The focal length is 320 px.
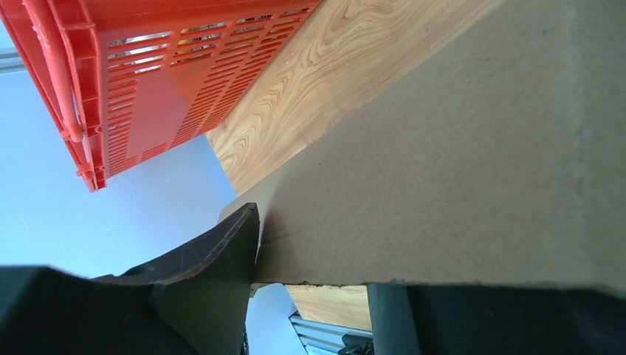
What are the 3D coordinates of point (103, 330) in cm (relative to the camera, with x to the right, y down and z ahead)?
(-2.9, 2.2, 4.4)

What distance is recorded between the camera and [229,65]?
1.099 ft

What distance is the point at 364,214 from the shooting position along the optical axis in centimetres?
8.4

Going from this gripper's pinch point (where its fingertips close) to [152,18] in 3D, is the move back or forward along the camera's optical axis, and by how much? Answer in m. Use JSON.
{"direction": "forward", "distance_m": 0.044}

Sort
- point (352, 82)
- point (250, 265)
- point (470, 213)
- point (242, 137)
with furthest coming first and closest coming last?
1. point (242, 137)
2. point (352, 82)
3. point (250, 265)
4. point (470, 213)

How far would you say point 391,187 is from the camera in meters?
0.079

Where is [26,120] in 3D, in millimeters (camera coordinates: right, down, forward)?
(-538, -104, 597)

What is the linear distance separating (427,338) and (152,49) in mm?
246

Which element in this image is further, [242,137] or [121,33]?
[242,137]

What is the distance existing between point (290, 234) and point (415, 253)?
6.0 cm

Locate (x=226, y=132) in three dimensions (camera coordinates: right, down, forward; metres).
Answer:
(-0.159, -0.082, 0.611)

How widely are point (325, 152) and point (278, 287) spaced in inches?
26.94

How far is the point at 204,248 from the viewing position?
0.305ft

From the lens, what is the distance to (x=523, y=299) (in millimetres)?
38

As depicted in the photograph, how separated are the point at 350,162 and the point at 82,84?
7.51 inches

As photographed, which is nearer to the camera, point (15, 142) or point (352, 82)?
point (352, 82)

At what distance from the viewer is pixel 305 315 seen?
66.0 centimetres

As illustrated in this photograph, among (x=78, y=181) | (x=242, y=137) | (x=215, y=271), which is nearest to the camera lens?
(x=215, y=271)

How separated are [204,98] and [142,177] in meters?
0.363

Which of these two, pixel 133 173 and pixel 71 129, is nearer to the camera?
pixel 71 129

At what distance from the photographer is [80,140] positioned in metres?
0.259

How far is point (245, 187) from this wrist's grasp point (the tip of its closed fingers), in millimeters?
509

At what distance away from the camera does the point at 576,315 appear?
0.102 feet

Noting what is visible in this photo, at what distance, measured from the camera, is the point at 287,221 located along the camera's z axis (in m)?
0.124

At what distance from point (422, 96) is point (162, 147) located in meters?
0.503

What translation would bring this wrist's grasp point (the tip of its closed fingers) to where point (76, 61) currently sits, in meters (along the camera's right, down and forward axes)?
(-0.122, -0.080, 0.022)

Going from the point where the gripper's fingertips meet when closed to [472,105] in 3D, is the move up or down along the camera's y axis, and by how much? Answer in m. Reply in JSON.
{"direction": "up", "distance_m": 0.032}
